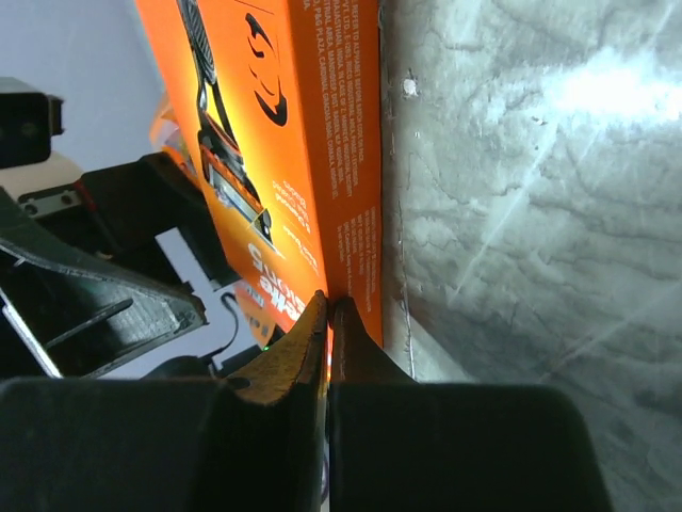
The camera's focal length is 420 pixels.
Of the spot at pixel (88, 335) and the spot at pixel (413, 245), the camera is farther from the spot at pixel (88, 335).
Measured from the camera, the spot at pixel (409, 319) sits behind the spot at pixel (290, 460) by 8.7 cm.
The estimated depth of the spot at pixel (194, 349) from the camera is 74.6 cm.
As far as I can tell, the spot at pixel (356, 254) is 13.4 cm from the camera.
The spot at pixel (640, 254) lies at roughly 6.3 cm from the camera.
The Euclidean distance from the spot at pixel (290, 460) to the spot at pixel (88, 335) measures 18.3 cm.
